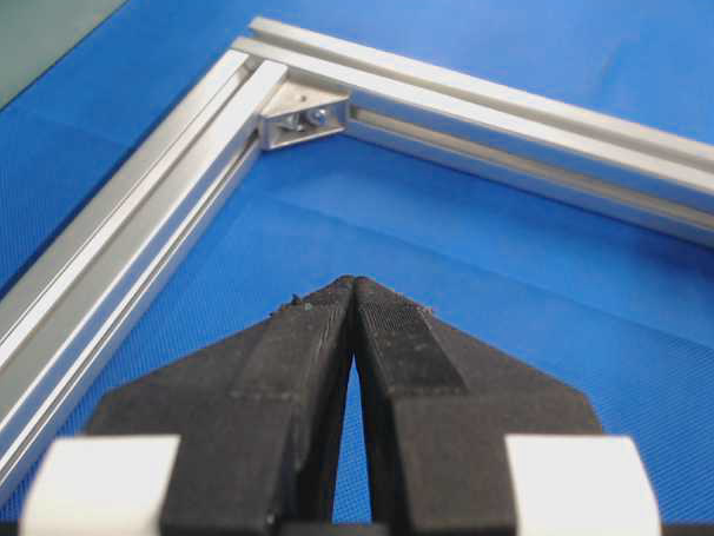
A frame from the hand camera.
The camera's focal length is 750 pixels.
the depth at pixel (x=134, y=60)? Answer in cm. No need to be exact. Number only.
36
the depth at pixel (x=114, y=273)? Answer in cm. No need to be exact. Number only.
24
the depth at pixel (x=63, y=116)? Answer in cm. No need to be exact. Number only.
33
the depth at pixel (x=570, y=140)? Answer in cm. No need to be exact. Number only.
30
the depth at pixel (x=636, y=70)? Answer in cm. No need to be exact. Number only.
39
